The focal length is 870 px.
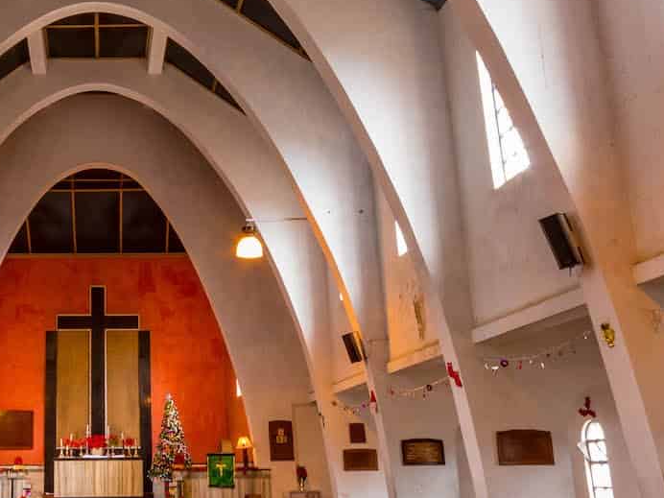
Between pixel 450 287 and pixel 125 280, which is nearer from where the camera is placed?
pixel 450 287

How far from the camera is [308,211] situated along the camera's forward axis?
42.3 ft

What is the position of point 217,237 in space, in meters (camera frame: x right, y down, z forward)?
(-2.36, -0.24, 17.64)

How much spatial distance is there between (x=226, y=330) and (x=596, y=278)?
420 inches

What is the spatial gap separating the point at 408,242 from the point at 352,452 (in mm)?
5777

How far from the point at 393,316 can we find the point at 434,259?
103 inches

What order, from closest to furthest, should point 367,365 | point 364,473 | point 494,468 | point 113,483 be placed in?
1. point 494,468
2. point 367,365
3. point 364,473
4. point 113,483

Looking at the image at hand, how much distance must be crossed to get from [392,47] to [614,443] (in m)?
6.03

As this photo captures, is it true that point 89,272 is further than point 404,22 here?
Yes

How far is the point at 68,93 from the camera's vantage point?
15.5 meters

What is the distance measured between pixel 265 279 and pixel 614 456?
7244 millimetres

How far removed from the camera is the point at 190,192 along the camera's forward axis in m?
17.6

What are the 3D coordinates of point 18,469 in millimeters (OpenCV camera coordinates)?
(-6439, 4593, 17211)

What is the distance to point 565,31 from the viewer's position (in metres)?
8.04

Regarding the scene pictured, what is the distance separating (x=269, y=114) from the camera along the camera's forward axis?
13066mm

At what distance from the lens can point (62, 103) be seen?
56.2 feet

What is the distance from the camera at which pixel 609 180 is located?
7.83 metres

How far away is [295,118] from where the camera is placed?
1324cm

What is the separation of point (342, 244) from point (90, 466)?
966 centimetres

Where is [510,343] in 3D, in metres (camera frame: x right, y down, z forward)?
(1.78, 1.00, 10.17)

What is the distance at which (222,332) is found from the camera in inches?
741

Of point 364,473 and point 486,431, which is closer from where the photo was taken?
point 486,431

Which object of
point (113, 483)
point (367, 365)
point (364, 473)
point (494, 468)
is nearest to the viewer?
point (494, 468)
